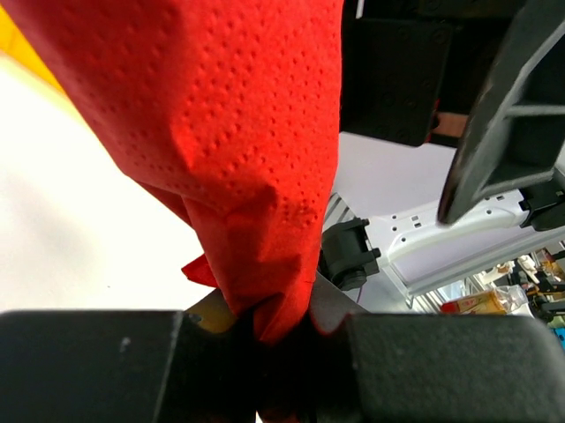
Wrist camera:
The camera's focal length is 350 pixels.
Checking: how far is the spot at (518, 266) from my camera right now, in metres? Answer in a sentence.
From where the picture was taken, the spot at (518, 266) is about 1.245m away.
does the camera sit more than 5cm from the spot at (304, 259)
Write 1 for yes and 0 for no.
1
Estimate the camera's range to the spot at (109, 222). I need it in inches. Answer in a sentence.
In camera coordinates, the spot at (109, 222) has a depth of 15.4in.
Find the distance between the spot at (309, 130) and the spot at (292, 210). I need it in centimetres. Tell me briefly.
Straight-line distance, the spot at (309, 130) to the spot at (292, 210): 1.6cm.
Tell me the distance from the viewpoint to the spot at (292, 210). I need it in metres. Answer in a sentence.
The estimated depth of the spot at (292, 210) from the camera is 0.072m.
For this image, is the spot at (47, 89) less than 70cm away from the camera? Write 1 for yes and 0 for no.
1
